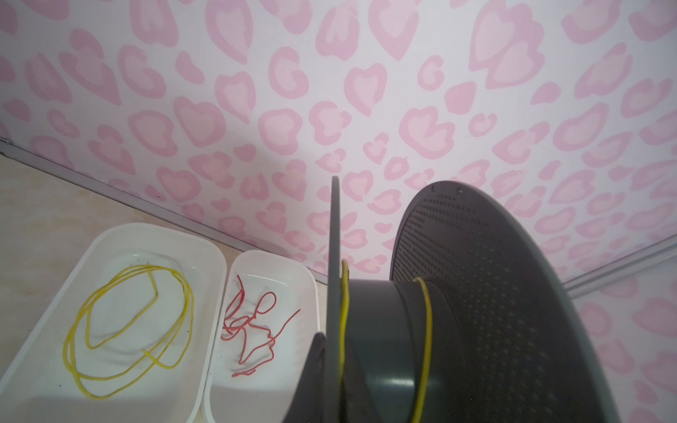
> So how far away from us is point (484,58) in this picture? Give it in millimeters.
315 mm
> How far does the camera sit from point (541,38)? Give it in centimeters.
30.3 cm
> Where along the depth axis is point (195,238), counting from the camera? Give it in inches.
14.7 in
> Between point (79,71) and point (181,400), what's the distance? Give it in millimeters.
420 mm
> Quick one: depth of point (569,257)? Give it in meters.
0.559 m
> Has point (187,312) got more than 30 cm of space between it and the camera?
yes
